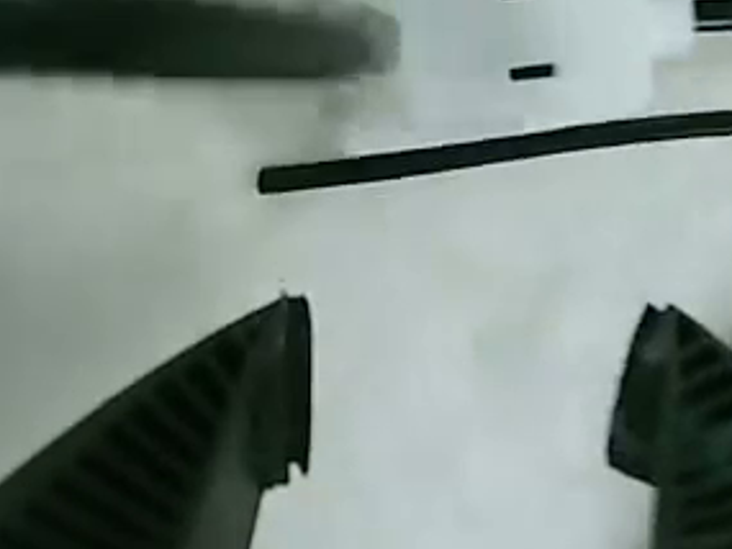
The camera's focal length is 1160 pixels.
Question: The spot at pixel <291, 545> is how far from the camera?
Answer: ~209 mm.

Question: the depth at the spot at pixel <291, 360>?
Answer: ~130 mm.

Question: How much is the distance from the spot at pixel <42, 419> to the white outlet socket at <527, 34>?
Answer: ~106 mm.

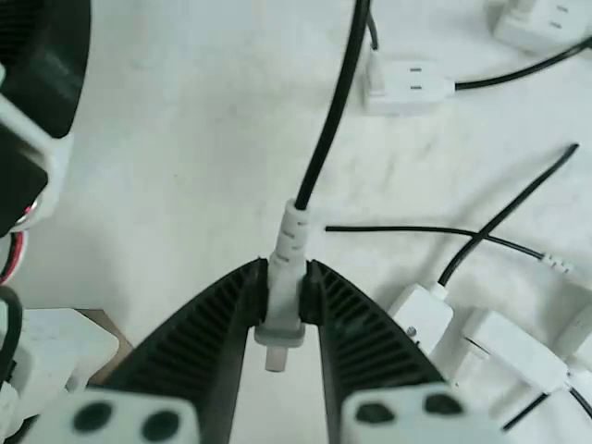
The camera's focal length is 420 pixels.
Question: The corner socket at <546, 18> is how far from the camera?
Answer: ~272 mm.

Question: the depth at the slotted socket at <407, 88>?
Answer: ~277 mm.

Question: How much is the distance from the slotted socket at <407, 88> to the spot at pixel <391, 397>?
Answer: ~239 mm.

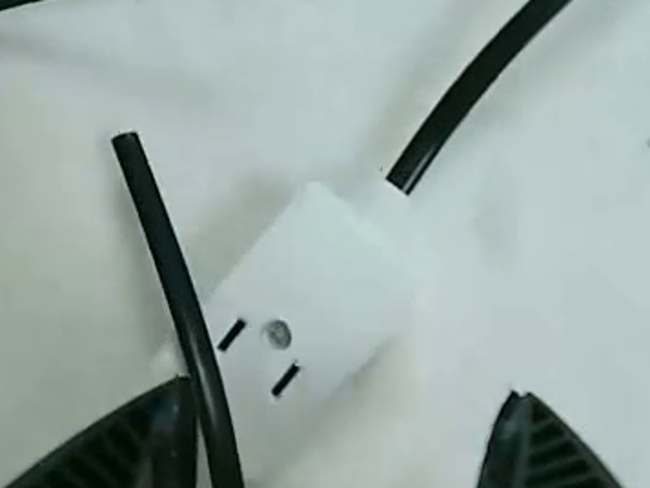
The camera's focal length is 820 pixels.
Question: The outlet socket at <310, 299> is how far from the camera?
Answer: ~155 mm.

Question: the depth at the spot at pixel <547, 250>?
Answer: ~161 mm.

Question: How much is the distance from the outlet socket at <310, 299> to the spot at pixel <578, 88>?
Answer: ~62 mm.

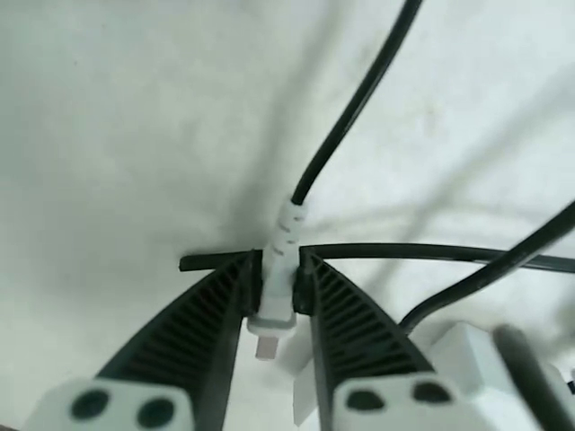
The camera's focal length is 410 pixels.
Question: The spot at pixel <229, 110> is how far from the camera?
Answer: ~119 mm.

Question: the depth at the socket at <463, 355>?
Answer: ~149 mm.

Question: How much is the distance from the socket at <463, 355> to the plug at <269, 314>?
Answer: ~75 mm.

